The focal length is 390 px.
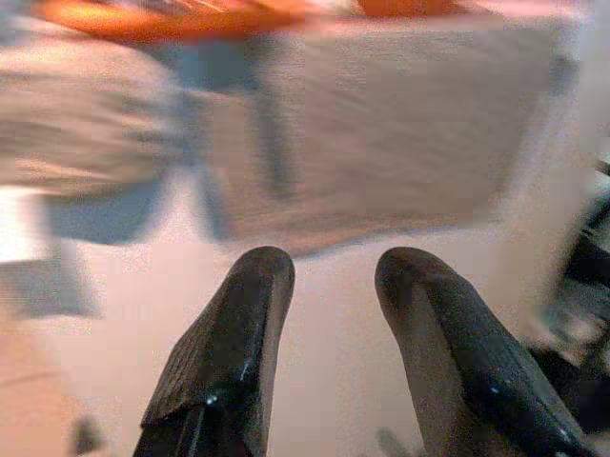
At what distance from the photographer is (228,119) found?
294 mm

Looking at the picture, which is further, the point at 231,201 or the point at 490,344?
the point at 231,201

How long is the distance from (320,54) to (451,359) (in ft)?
0.888

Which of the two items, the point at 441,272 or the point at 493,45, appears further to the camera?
the point at 493,45

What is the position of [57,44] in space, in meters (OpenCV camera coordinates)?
(-0.150, -0.111, 0.232)

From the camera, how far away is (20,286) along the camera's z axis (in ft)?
1.091

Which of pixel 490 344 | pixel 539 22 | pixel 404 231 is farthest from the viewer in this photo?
pixel 404 231

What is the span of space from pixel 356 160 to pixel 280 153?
0.072 meters

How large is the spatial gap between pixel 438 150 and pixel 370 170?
7.3 centimetres

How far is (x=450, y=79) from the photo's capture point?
0.333 m

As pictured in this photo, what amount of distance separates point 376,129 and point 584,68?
221 millimetres

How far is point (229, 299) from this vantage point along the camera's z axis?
0.236 feet

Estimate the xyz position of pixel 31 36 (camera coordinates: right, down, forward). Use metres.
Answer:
(-0.164, -0.115, 0.231)

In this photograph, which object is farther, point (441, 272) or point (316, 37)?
point (316, 37)

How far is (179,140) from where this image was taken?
29.2 cm

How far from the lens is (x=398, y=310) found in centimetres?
9.3

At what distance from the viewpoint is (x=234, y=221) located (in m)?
0.355

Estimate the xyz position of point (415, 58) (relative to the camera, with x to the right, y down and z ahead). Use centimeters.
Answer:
(8.6, -13.7, 31.1)

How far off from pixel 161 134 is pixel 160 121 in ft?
0.035

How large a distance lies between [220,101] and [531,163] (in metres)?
0.347

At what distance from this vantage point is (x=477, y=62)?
33.2 cm

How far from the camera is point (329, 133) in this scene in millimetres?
328

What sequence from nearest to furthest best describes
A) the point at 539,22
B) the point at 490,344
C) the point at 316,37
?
1. the point at 490,344
2. the point at 316,37
3. the point at 539,22
